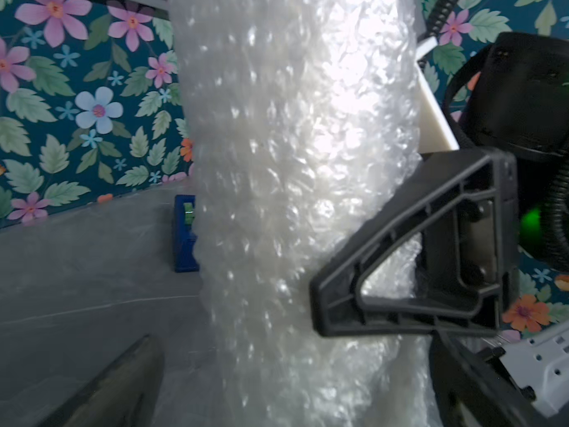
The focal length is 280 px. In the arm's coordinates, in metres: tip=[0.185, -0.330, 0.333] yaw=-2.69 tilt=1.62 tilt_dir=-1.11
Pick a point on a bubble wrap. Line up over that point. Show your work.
Bubble wrap: pixel (294, 16)
Going straight down, the gripper lands at: (303, 347)
Offset right in the picture ≈ -0.029 m
Offset up in the picture ≈ 0.016 m
Picture right, in the arm's axes = (cos(yaw), sin(yaw)) = (cos(-2.69), sin(-2.69)) = (-0.900, -0.436)
Picture up, in the arm's axes = (-sin(yaw), cos(yaw)) = (0.436, -0.900)
Move = offset right × picture right + offset up × picture up = -0.029 × (-0.900, -0.436) + 0.016 × (0.436, -0.900) = (0.033, -0.002) m
Target = tip + move = (0.185, -0.330) + (0.033, -0.002) = (0.218, -0.332) m
Distance to move = √(0.033² + (-0.002)²) = 0.033 m
Already lined up (within 0.02 m)? 0.033 ≥ 0.02, so no
